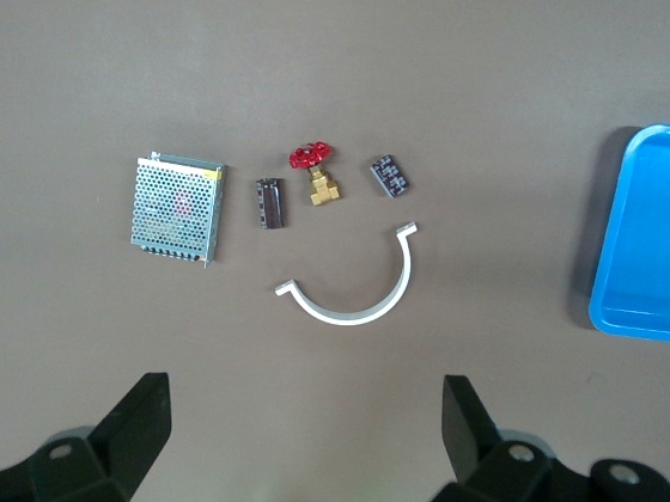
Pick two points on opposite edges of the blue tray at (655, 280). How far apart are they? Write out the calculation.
Physical size: about 26.5 cm
Edges: (651, 126), (651, 338)
Size in the image = 338 - 126 = 212 px
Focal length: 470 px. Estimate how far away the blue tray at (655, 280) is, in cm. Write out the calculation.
Depth = focal length * physical size / size in the image = 470 * 26.5 / 212 = 58.8 cm
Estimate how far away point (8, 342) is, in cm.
66.0
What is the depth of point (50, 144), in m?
0.602
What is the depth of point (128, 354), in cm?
65.6
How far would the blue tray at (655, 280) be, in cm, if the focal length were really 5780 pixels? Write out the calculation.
Depth = focal length * physical size / size in the image = 5780 * 26.5 / 212 = 722.5 cm
